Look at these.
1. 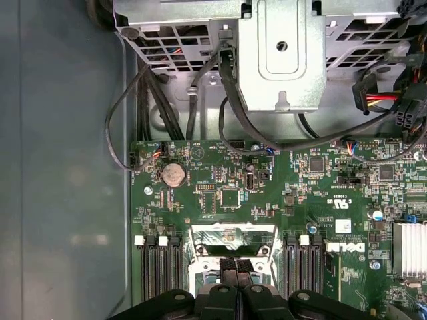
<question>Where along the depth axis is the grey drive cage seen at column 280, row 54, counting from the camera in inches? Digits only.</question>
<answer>5.8</answer>
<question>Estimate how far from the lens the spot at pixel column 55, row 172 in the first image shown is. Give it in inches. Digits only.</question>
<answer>5.5</answer>
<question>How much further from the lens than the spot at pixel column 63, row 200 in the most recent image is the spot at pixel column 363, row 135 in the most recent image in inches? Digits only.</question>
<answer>3.4</answer>
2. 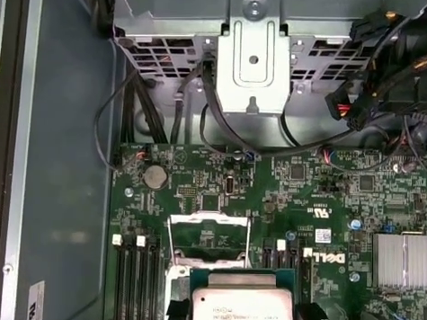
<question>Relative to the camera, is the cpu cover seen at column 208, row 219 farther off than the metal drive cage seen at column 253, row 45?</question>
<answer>Yes.</answer>
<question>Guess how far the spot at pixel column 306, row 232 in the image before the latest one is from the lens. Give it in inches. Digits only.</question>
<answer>8.9</answer>
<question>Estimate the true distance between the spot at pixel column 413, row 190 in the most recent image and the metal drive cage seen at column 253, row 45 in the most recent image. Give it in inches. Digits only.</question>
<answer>7.3</answer>
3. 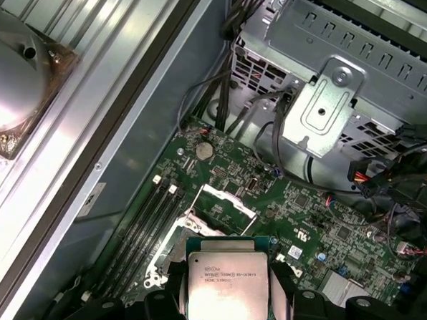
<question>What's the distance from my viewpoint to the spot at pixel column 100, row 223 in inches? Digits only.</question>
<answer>10.4</answer>
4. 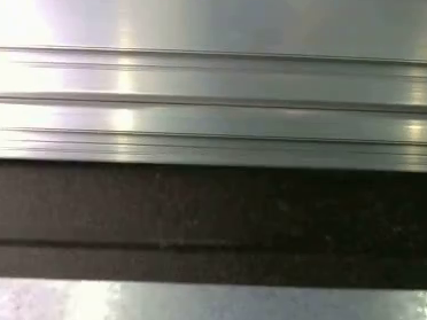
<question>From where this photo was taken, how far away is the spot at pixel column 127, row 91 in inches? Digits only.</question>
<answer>9.1</answer>
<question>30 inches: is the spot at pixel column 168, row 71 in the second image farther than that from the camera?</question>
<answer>No.</answer>
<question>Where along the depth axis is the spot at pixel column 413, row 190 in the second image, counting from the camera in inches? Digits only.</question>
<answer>11.9</answer>
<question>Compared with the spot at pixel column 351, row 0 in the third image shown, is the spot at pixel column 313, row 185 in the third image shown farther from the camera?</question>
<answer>Yes.</answer>
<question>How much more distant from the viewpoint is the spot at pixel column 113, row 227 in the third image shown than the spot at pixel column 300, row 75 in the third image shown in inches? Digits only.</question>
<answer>2.4</answer>
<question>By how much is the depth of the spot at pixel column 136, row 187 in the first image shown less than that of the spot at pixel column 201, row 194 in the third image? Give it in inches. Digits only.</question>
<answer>3.4</answer>
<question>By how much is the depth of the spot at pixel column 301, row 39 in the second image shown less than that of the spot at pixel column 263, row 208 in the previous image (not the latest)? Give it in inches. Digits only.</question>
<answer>3.0</answer>
